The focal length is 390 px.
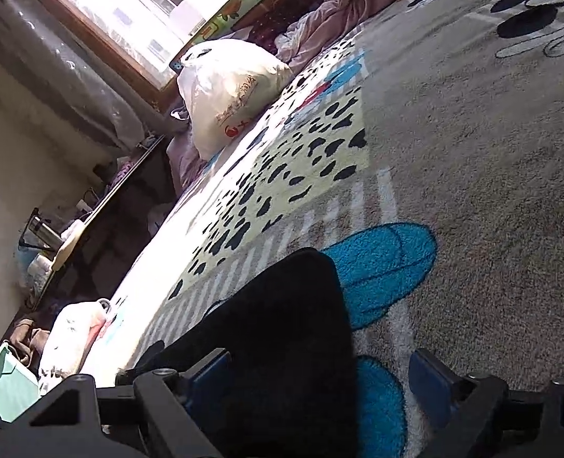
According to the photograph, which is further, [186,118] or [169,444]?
[186,118]

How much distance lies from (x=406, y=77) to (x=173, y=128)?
127.5cm

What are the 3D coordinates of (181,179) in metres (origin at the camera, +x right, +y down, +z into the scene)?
(-0.367, -0.184, 1.373)

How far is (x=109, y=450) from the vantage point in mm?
55

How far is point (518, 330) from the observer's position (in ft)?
0.38

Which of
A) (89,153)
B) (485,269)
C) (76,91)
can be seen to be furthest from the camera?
(89,153)

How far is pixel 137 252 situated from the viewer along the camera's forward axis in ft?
7.09

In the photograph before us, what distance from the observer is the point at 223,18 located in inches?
59.74

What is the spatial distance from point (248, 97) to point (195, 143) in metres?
0.27

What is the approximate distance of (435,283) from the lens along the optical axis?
163 mm

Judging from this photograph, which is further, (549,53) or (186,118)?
(186,118)

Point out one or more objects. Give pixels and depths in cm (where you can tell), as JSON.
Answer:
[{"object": "white bag", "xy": [232, 92], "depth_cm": 107.2}, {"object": "cluttered shelf", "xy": [69, 242], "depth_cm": 123.7}, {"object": "black garment", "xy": [282, 329]}]

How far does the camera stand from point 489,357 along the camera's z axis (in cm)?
11.7

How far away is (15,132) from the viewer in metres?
1.93

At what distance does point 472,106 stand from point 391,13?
77.4 cm

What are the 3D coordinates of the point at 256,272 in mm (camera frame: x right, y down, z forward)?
(-21, 35, 313)

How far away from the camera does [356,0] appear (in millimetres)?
1066

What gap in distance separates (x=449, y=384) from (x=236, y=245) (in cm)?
31.9
